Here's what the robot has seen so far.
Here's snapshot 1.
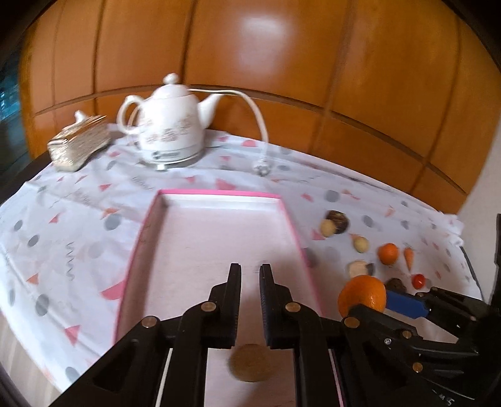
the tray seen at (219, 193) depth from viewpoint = 0.278 metres
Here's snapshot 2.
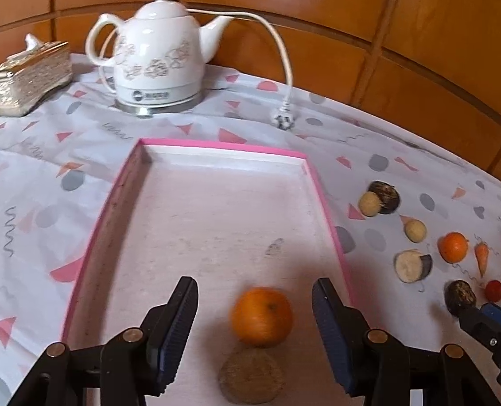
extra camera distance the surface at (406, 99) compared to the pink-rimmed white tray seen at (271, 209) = 0.169 metres
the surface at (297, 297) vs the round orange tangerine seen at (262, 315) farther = the surface at (297, 297)
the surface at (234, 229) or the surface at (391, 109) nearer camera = the surface at (234, 229)
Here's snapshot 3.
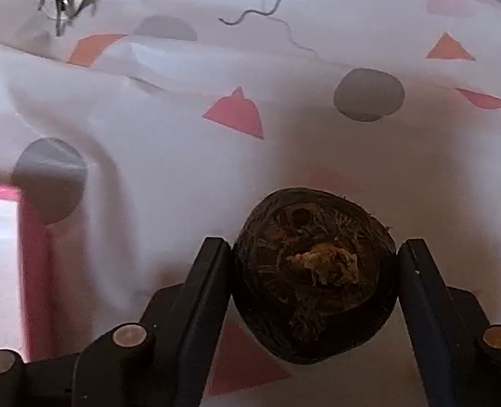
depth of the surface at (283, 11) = 0.214 metres
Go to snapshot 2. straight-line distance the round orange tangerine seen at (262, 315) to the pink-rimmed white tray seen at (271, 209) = 0.130 metres
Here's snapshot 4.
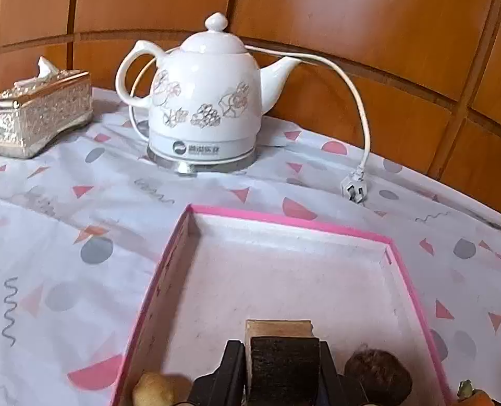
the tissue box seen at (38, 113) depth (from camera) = 0.385 metres
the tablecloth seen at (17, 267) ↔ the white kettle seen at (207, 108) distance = 0.250 metres
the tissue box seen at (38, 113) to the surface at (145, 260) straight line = 0.326 metres
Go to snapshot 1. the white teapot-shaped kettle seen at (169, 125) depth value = 0.306 metres
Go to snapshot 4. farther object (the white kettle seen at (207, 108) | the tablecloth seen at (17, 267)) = the white kettle
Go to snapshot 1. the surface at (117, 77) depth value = 0.371 metres
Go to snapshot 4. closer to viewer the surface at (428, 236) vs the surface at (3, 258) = the surface at (3, 258)
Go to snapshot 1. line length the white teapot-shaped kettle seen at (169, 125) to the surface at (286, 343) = 0.365 metres
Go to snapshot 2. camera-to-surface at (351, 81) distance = 0.445 metres
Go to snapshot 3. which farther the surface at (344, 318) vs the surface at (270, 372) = the surface at (270, 372)
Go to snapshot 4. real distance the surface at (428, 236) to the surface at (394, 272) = 0.126 metres
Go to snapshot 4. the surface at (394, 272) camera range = 0.246 metres
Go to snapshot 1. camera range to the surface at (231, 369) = 0.113 metres
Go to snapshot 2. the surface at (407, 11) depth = 0.324 metres
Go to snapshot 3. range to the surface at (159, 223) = 0.157 metres
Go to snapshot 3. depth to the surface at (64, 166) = 0.151 metres
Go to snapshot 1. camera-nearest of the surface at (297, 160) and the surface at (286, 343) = the surface at (286, 343)
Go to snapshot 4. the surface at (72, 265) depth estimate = 0.228 metres
